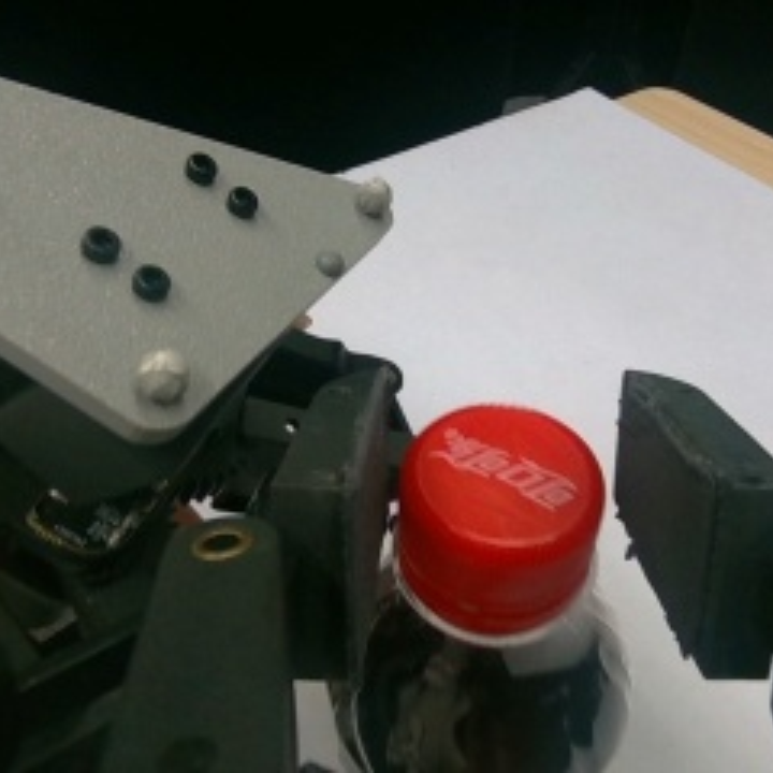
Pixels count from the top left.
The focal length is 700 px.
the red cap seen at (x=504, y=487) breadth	2.5 cm
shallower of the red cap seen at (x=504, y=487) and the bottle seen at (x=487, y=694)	the red cap
